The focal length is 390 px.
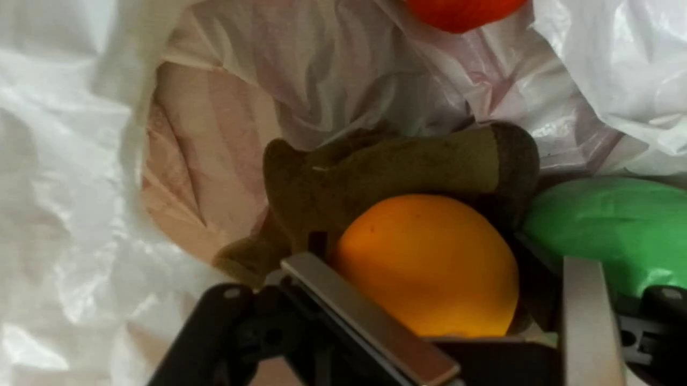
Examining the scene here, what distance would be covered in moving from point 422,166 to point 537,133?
5.8cm

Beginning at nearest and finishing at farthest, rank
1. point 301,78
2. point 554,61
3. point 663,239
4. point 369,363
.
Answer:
1. point 369,363
2. point 663,239
3. point 554,61
4. point 301,78

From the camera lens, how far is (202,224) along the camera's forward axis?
26.2cm

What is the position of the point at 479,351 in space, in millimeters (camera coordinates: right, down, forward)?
(31, 36, 91)

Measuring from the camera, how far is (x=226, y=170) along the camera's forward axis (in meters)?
0.236

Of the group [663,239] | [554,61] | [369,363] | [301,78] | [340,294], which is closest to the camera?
[369,363]

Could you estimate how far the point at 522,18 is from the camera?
6.18 inches

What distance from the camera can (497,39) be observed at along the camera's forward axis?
0.162 m

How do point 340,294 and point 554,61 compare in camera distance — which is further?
point 554,61

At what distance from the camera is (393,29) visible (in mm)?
174

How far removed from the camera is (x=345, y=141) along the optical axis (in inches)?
7.60

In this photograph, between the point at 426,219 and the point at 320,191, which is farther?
the point at 320,191

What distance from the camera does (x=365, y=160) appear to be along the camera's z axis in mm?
166

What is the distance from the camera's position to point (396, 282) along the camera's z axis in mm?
126

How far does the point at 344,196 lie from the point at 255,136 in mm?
79

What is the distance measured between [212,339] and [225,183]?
0.162 m

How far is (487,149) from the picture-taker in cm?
15.6

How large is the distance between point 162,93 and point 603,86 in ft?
0.675

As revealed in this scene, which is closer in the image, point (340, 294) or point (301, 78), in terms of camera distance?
point (340, 294)

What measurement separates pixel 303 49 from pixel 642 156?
0.157 meters

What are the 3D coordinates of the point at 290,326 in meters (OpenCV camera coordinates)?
(-0.016, 0.037, 0.111)

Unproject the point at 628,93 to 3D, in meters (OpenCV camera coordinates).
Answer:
(0.092, -0.033, 0.128)

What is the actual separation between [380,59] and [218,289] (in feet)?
0.416
